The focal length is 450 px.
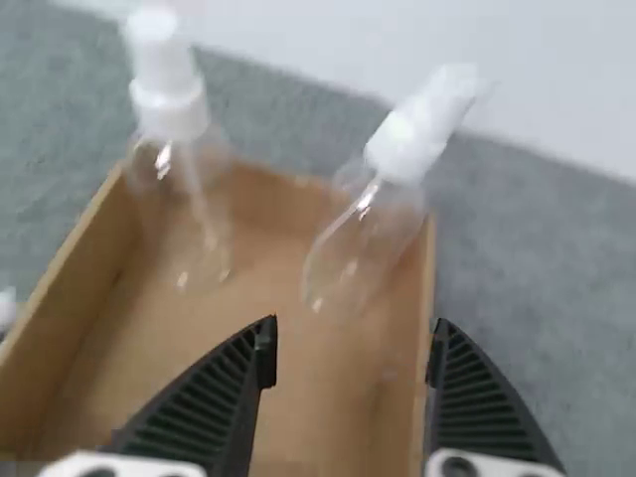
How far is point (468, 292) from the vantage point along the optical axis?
30.0 centimetres

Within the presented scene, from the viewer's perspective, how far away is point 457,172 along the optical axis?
14.04 inches

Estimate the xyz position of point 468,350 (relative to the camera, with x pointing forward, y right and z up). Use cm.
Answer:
(10.6, 3.4, -2.6)

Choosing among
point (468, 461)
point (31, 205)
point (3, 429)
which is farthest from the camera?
point (31, 205)

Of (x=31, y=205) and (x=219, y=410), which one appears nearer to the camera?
(x=219, y=410)

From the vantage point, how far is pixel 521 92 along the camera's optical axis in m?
0.35

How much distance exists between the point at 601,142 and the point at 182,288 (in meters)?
0.34

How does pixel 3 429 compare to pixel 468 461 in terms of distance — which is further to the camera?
pixel 3 429

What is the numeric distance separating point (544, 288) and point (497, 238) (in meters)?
0.05

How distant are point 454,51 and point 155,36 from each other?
0.896 ft

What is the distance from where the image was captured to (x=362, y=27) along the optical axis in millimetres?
347

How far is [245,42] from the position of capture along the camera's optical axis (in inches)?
15.39

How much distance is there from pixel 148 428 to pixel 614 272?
349mm

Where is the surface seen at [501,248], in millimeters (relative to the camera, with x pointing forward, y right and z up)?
(323, 125, -7)

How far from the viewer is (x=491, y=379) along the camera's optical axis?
9.6 cm

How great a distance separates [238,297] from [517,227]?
0.21 metres

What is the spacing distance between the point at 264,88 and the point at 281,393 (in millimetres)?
257

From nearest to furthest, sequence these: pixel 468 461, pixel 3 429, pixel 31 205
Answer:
pixel 468 461, pixel 3 429, pixel 31 205

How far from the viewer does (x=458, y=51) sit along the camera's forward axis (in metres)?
0.34

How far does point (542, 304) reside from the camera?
0.995 ft

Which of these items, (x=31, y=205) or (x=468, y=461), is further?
(x=31, y=205)

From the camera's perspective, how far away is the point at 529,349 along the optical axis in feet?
0.93

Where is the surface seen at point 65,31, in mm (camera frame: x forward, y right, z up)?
(366, -214, 170)
